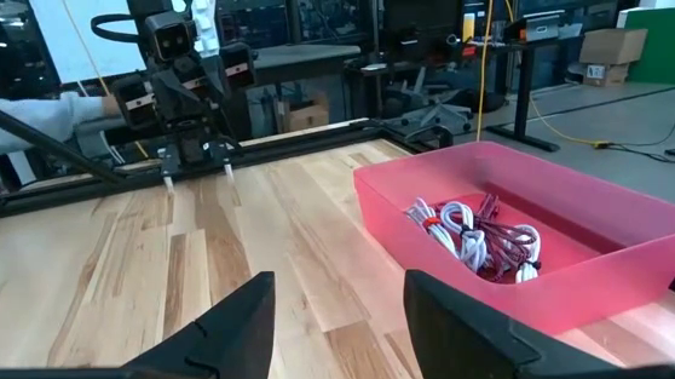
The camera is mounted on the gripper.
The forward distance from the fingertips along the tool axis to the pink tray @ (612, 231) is 9.2 inches.
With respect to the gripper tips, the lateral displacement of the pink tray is 10.6 inches to the right.
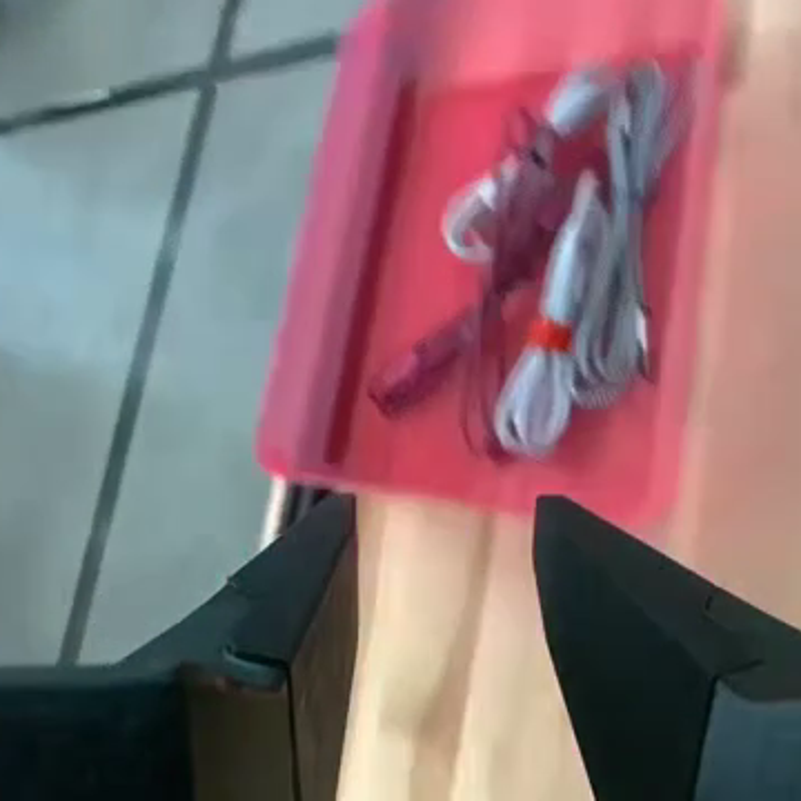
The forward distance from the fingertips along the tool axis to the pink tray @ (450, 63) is 13.4 inches.
